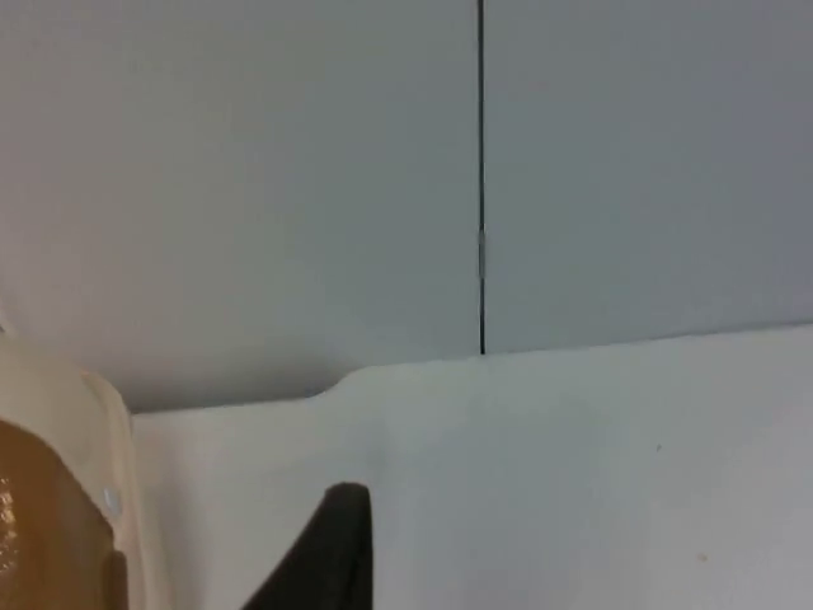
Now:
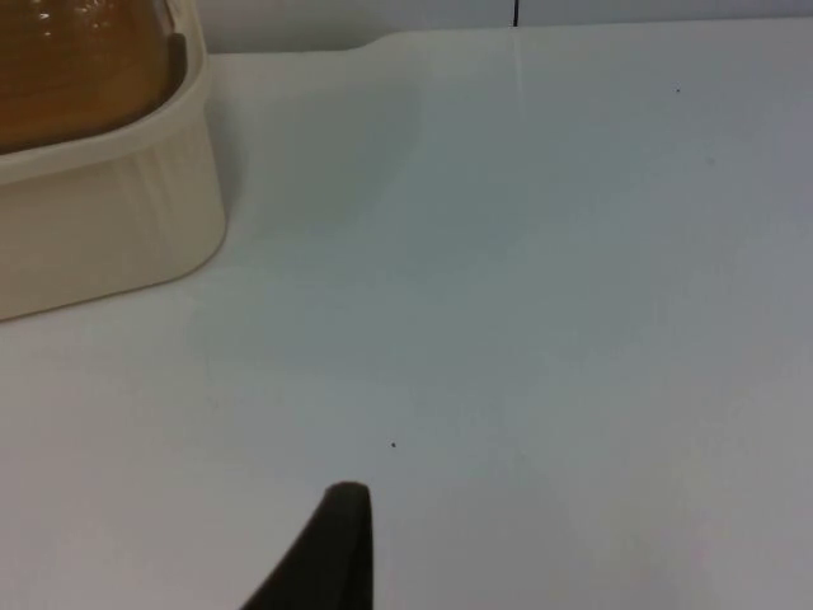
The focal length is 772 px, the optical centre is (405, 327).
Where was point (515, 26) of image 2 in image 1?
[483, 354]
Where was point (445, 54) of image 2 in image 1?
[413, 396]
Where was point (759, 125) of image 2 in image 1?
[749, 492]
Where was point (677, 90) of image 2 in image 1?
[659, 443]
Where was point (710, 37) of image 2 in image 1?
[686, 361]
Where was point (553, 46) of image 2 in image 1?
[524, 381]
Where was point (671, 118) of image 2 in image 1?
[656, 486]
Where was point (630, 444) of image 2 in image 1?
out of view
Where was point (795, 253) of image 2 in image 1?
out of view
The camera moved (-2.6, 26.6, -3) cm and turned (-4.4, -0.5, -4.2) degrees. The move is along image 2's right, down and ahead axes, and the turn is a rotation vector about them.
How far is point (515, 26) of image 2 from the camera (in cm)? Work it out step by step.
In image 1: (483, 354)
Lens distortion: small
Without the rotation = (483, 354) rotated by (4.4, 0.5, 4.2) degrees = (490, 301)
Parallax in y = 301 - 26 = 275 px
Pixels from centre = 301 - 327 = -26 px
Depth = (focal length * move down - pixels from centre * move ahead) / parallax = (772 * 26.6 - (-26) * (-3)) / 275 = (20535.2 - 78) / 275 = 20457.2 / 275 = 74.4 cm
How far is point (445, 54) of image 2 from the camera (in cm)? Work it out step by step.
In image 1: (413, 396)
Lens distortion: small
Without the rotation = (413, 396) rotated by (4.4, 0.5, 4.2) degrees = (417, 337)
Parallax in y = 337 - 54 = 283 px
Pixels from centre = 337 - 327 = 10 px
Depth = (focal length * move down - pixels from centre * move ahead) / parallax = (772 * 26.6 - 10 * (-3)) / 283 = (20535.2 - (-30)) / 283 = 20565.2 / 283 = 72.7 cm
